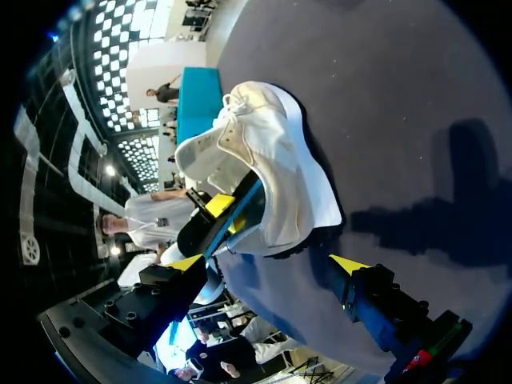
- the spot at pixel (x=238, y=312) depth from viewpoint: 312.4 centimeters
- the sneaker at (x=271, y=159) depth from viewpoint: 16.0 centimeters
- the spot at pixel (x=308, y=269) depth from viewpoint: 24.1 centimeters
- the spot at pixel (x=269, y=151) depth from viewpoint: 16.2 centimeters
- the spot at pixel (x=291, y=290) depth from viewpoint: 28.7 centimeters
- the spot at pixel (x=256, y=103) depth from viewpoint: 20.2 centimeters
